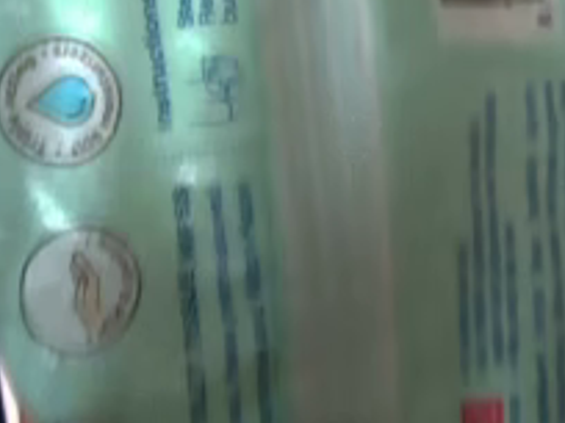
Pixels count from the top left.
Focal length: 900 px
Prompt: What is the depth value of the surface at column 253, row 37?
[A] 0.056 meters
[B] 0.092 meters
Response: B

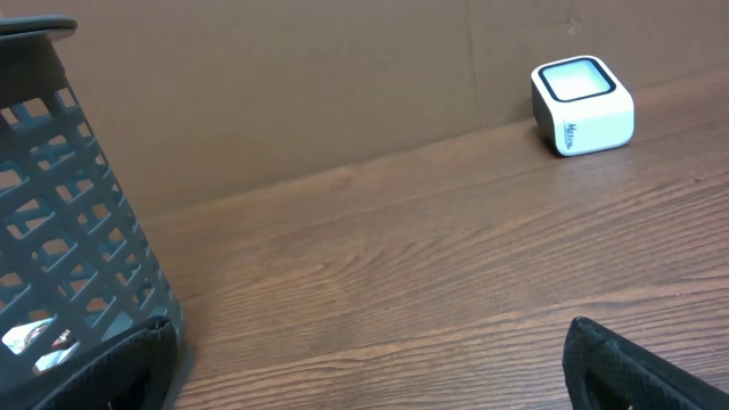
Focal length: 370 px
Prompt: What is the depth value of the surface at column 207, row 312?
[A] 0.753 meters
[B] 0.391 meters
Response: B

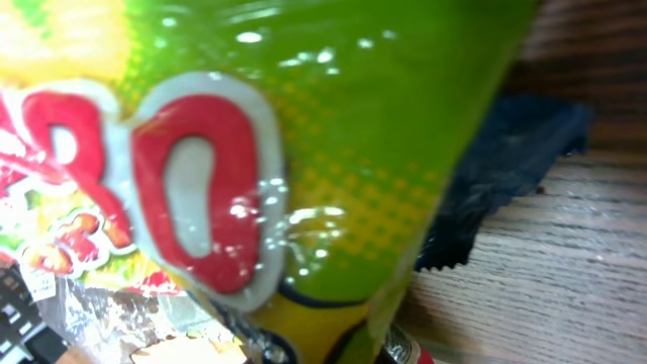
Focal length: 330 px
Prompt: What is the depth value of the surface at column 63, row 301?
[A] 0.062 meters
[B] 0.107 meters
[C] 0.183 meters
[D] 0.036 meters
Response: C

